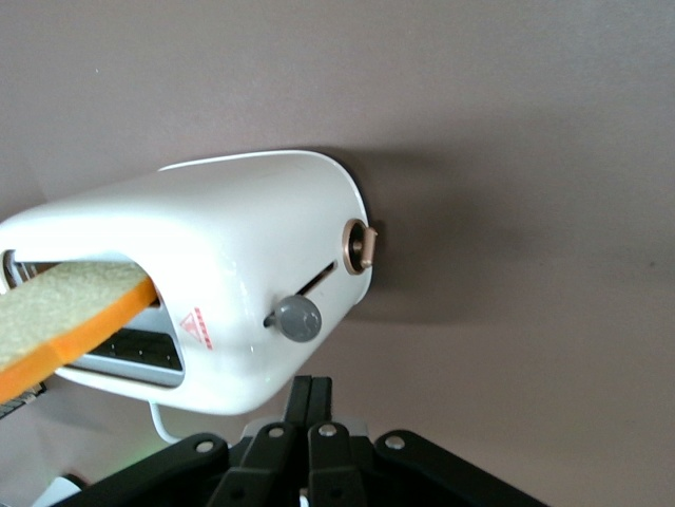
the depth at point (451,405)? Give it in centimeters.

35.0 centimeters

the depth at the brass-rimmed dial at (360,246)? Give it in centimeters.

28.1 centimeters

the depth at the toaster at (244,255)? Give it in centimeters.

19.6 centimeters

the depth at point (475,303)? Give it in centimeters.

30.7 centimeters

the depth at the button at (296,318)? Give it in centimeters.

19.3 centimeters

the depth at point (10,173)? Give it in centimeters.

50.1 centimeters

